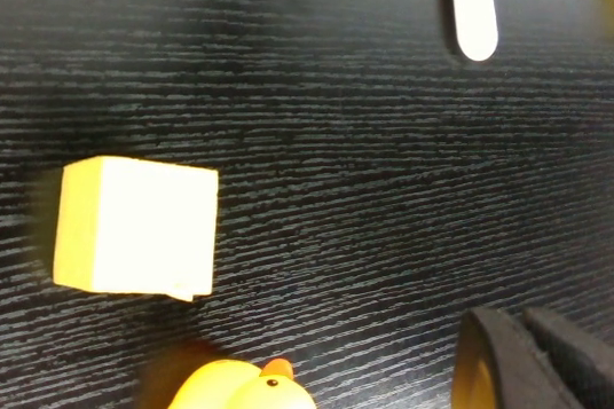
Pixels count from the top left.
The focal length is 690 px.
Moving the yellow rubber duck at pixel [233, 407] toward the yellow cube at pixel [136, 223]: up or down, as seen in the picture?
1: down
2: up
2
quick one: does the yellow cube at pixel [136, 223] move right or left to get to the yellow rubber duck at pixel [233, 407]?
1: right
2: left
1
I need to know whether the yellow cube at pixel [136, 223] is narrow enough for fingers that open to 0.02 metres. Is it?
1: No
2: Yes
1
